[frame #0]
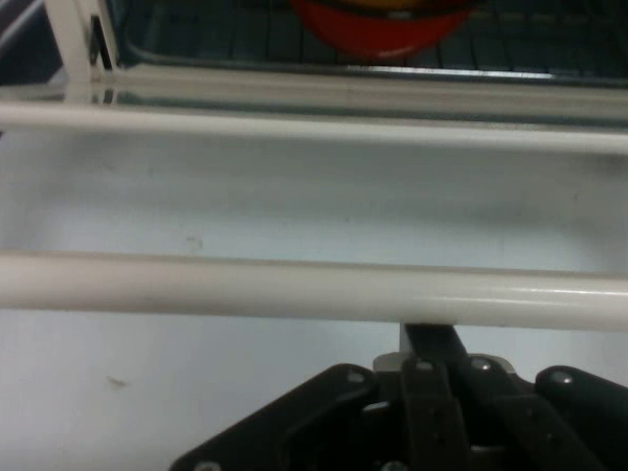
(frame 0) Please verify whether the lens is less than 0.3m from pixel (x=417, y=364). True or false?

True

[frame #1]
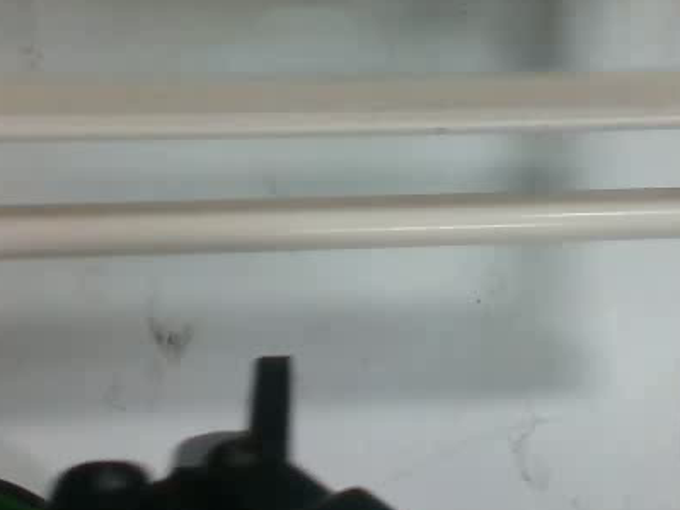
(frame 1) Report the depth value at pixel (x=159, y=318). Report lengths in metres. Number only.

0.475

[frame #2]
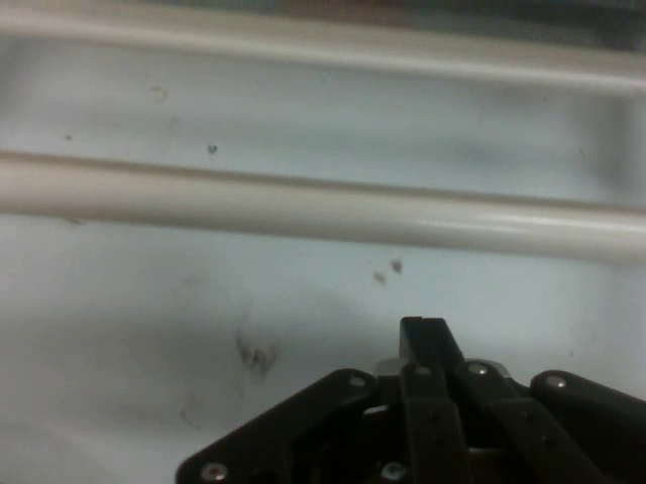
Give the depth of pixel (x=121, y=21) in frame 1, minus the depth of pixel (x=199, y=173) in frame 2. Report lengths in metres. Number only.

0.362

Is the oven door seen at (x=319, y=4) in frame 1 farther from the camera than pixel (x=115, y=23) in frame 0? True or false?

True

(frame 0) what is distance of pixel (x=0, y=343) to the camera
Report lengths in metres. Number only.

0.335

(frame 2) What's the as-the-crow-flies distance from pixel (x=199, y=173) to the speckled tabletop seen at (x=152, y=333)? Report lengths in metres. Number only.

0.116

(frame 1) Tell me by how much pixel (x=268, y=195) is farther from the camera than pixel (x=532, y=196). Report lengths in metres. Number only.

0.111

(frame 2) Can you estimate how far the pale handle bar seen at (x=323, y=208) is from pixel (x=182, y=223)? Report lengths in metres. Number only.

0.040

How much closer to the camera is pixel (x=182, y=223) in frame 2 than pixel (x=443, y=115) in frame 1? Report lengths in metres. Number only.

0.186

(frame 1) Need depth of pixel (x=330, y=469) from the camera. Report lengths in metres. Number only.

0.456

